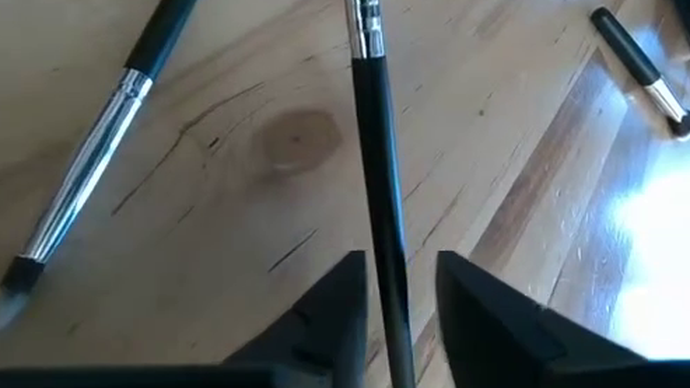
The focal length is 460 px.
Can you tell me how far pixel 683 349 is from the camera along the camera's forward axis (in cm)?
25.1

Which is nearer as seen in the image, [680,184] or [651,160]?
[651,160]

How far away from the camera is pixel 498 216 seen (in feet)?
0.55

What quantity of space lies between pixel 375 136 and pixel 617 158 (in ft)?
0.73

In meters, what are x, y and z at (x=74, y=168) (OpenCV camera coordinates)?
(-0.050, -0.005, 0.086)

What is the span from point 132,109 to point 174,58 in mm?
17

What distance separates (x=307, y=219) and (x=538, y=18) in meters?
0.18

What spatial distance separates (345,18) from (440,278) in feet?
0.28

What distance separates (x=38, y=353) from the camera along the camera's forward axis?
0.08 m

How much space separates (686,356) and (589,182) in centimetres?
12.8

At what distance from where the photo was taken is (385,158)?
80 mm

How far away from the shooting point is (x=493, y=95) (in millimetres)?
181

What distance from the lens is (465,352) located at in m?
0.08

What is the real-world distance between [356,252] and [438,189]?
0.186 ft

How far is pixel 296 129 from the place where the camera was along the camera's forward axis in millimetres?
120

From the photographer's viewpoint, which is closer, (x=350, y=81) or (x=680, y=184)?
(x=350, y=81)

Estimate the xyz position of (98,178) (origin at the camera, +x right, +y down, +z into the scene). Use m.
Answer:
(-0.047, -0.003, 0.088)

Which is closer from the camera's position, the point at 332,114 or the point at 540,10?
the point at 332,114

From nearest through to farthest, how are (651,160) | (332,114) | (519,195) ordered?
1. (332,114)
2. (519,195)
3. (651,160)

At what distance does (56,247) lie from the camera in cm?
8.3

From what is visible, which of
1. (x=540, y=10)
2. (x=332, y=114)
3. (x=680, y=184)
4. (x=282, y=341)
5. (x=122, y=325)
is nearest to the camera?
(x=282, y=341)

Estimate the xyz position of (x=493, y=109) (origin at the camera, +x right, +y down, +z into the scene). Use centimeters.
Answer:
(5.9, -3.4, 17.8)

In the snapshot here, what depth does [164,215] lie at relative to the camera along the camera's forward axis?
0.10 m
